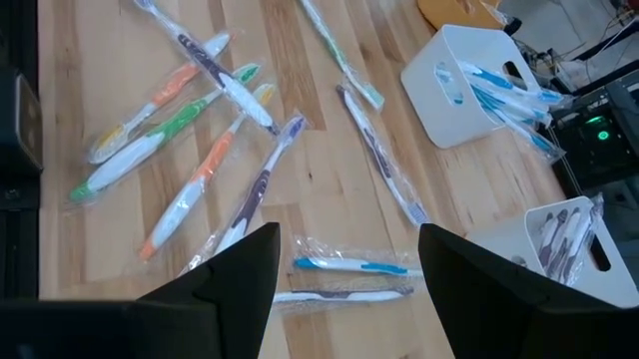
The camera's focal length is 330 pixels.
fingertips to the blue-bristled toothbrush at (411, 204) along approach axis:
24 cm
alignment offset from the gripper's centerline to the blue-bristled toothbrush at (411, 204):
9 cm right; 10 cm down
